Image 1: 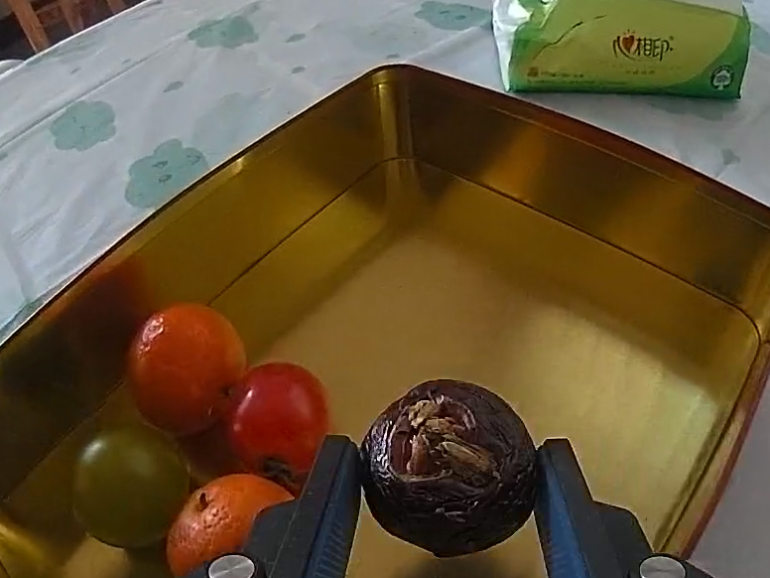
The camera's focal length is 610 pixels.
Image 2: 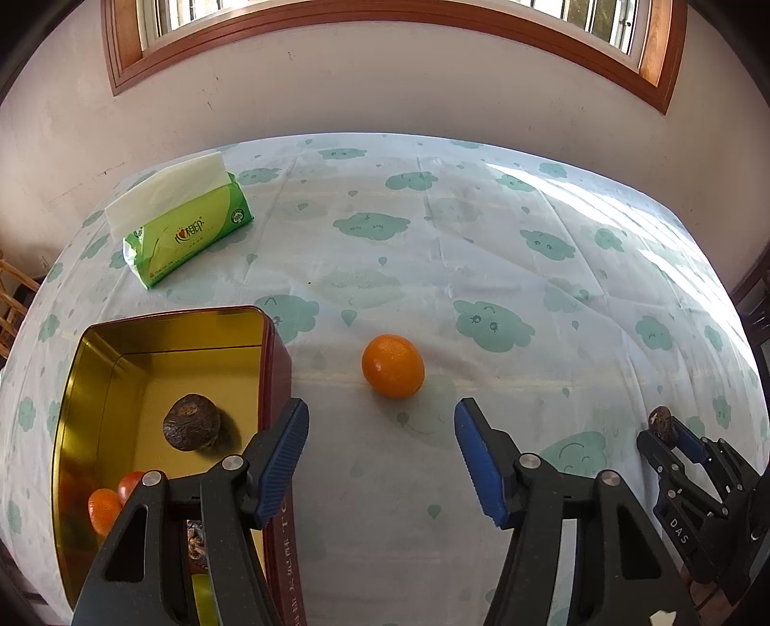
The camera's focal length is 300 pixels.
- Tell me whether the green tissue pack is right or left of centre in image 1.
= right
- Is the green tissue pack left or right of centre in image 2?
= left
